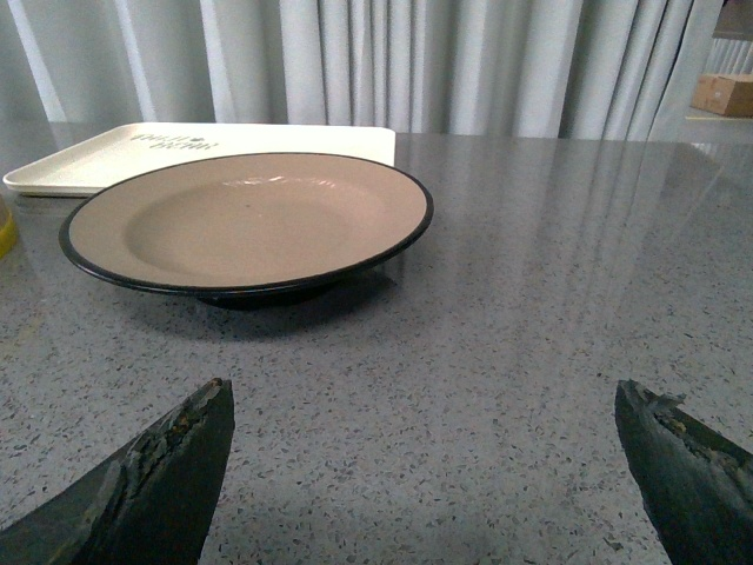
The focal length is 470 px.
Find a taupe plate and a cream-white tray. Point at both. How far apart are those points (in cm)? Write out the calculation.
Taupe plate: at (237, 226), depth ≈ 34.3 cm
Cream-white tray: at (132, 150), depth ≈ 58.3 cm
Offset in the image plane ≈ 24.1 cm
Depth offset = 58.3 - 34.3 = 24.0 cm
Distance = sqrt(offset in the image plane^2 + depth offset^2) = sqrt(24.1^2 + 24.0^2) = 34.0 cm
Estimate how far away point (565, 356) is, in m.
0.24
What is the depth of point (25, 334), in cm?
25.6
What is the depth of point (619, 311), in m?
0.28
